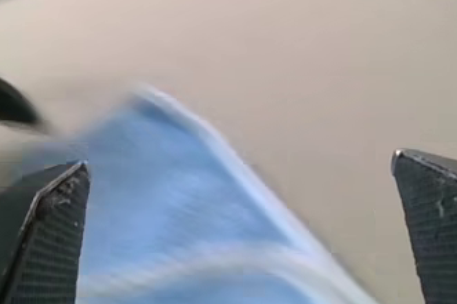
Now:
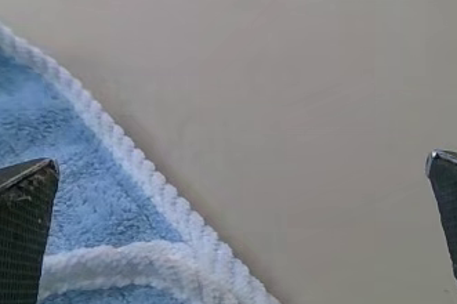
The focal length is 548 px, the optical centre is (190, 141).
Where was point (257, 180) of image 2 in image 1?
[338, 197]
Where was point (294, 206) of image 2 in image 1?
[369, 218]
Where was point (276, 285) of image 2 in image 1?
[352, 277]
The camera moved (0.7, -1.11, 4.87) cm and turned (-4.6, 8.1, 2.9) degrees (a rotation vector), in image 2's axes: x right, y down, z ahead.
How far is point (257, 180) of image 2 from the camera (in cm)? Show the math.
Match in image 1: (338, 197)
Lens distortion: small
With the camera's turn undone = (338, 197) rotated by (4.6, -8.1, -2.9) degrees = (258, 146)
Shift in y = 146 - 180 = -34 px
Pixels from centre = 146 - 141 = 5 px
Depth = (focal length * move down - pixels from centre * move ahead) / shift = (548 * (-1.11) - 5 * 4.87) / (-34) = (-608.28 - 24.35) / (-34) = -632.63 / (-34) = 18.6 cm
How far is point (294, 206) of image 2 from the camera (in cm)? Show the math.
Match in image 1: (369, 218)
Lens distortion: small
With the camera's turn undone = (369, 218) rotated by (4.6, -8.1, -2.9) degrees = (288, 165)
Shift in y = 165 - 206 = -41 px
Pixels from centre = 165 - 141 = 24 px
Depth = (focal length * move down - pixels from centre * move ahead) / shift = (548 * (-1.11) - 24 * 4.87) / (-41) = (-608.28 - 116.88) / (-41) = -725.16 / (-41) = 17.7 cm
